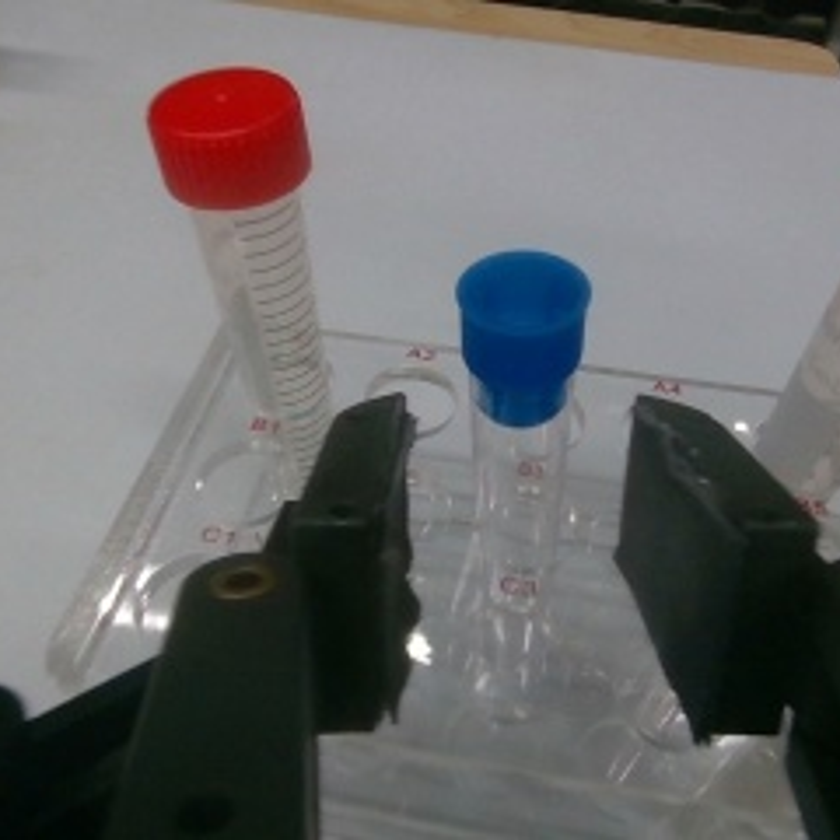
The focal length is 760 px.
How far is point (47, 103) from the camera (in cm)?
35.4
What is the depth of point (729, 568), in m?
0.071
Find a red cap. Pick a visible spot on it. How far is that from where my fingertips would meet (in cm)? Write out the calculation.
Where the fingertips would meet: at (503, 463), depth ~ 11.2 cm
Red cap: at (225, 120), depth ~ 9.9 cm
Ahead = object depth - fingertip depth = 9.9 - 11.2 = -1.3 cm
Right of the fingertips ~ -3.7 cm
Down from the fingertips ~ -4.5 cm
Distance = sqrt(ahead**2 + right**2 + down**2) = sqrt((-1.3)**2 + (-3.7)**2 + (-4.5)**2) = 6.0 cm
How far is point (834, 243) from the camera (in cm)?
30.0
